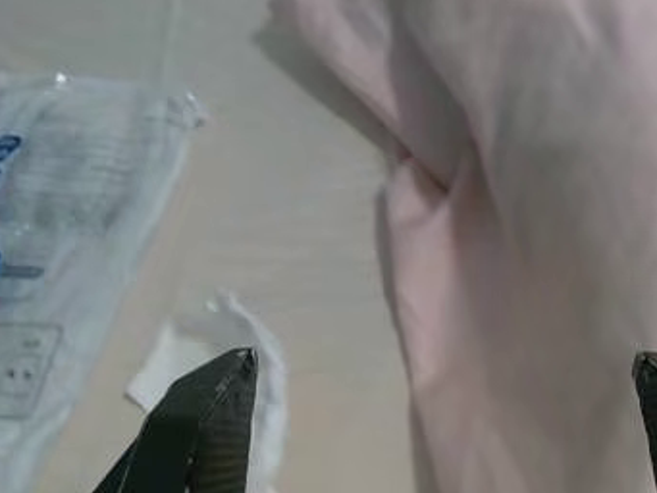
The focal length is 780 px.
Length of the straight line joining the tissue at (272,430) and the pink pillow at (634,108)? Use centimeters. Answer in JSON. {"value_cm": 19.2}
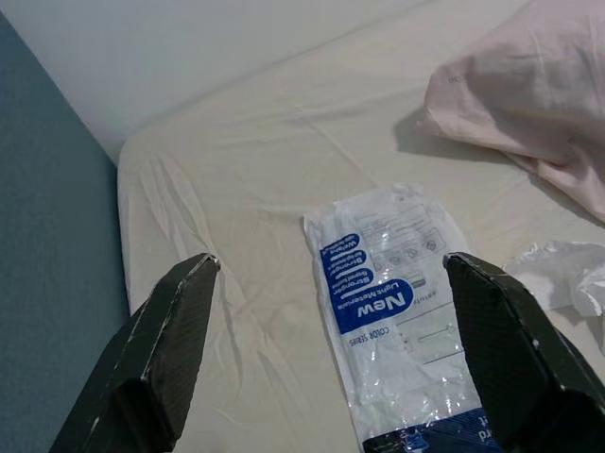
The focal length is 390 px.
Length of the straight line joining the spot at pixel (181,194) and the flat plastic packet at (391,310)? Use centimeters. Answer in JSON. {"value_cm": 40.3}
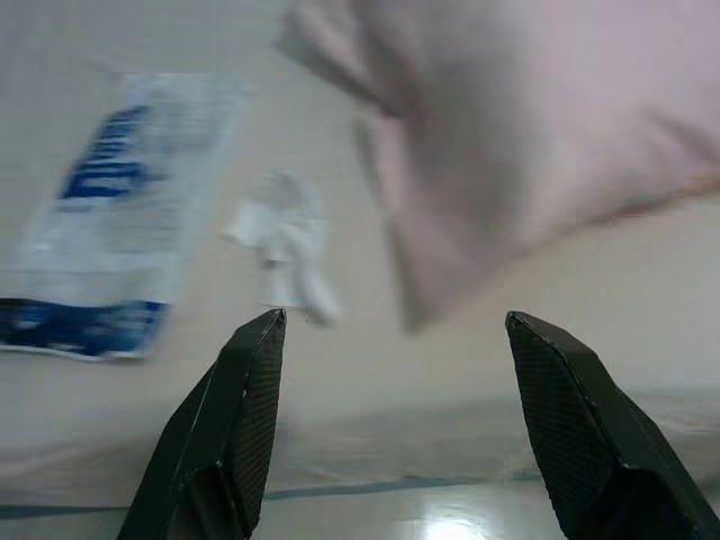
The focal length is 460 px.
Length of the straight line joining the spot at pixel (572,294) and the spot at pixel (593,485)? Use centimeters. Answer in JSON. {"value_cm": 31.7}
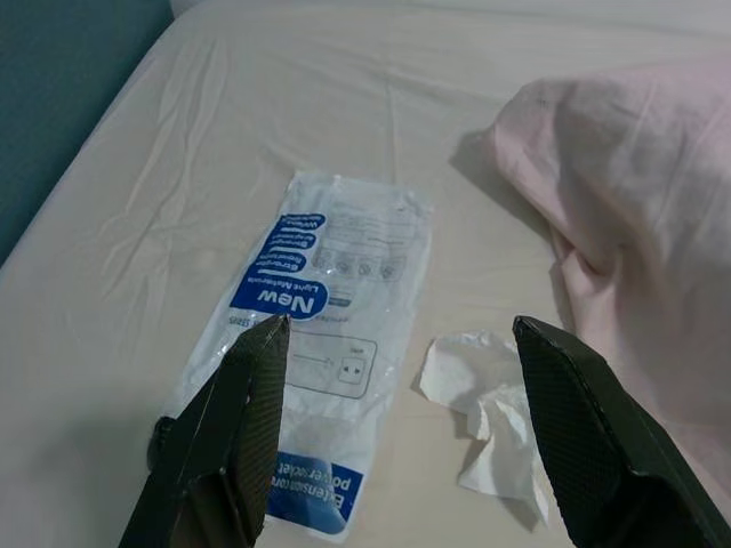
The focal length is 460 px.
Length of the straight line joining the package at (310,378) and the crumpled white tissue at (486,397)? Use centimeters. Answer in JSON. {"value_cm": 13.7}
